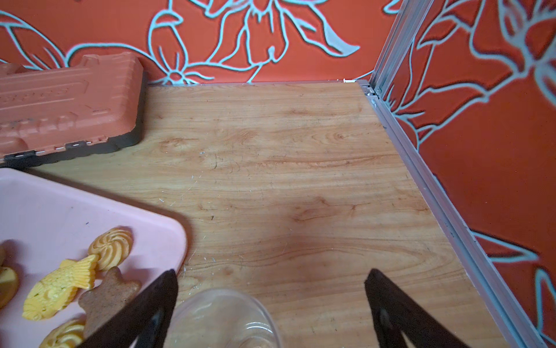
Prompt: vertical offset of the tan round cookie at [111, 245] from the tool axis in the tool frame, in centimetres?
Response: 6.9 down

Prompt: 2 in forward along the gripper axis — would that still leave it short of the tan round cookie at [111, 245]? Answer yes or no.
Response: yes

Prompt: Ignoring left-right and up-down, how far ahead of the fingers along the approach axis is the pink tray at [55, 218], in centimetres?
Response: 11.9

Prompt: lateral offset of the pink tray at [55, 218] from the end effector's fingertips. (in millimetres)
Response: 262 left

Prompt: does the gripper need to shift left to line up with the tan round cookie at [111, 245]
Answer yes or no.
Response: yes

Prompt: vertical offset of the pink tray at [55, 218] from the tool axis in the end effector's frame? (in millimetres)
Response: 65 down

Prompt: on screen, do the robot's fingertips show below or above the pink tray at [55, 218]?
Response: below

